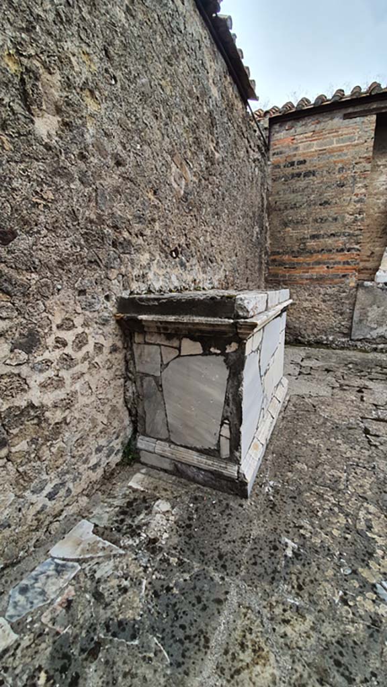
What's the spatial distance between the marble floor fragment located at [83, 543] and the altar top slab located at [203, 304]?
1.44 m
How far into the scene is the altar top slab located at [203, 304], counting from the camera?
1.89 m
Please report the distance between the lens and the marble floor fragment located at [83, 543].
1.72 m
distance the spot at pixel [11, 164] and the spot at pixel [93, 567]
1.95 m
